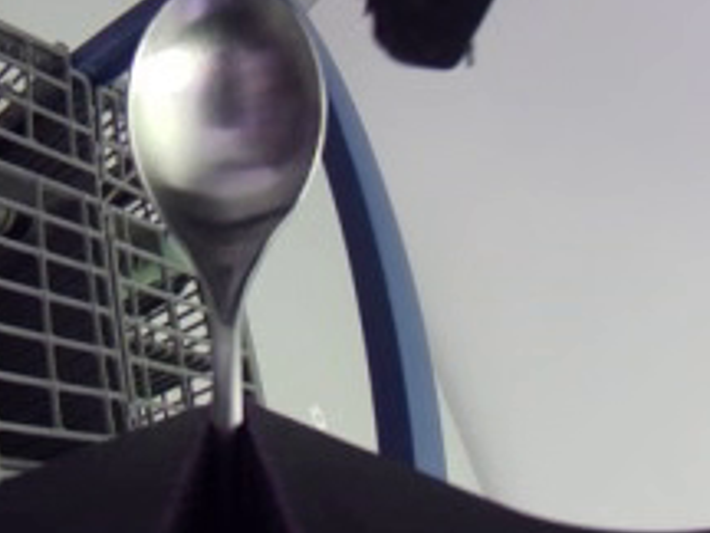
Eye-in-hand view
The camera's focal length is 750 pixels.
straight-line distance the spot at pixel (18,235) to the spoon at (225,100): 14.9 cm
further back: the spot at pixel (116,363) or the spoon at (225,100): the spot at pixel (116,363)
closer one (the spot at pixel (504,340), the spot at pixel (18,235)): the spot at pixel (18,235)
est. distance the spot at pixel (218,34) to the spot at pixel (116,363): 14.6 cm
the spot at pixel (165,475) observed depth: 7.3 cm
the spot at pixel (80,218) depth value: 23.8 cm
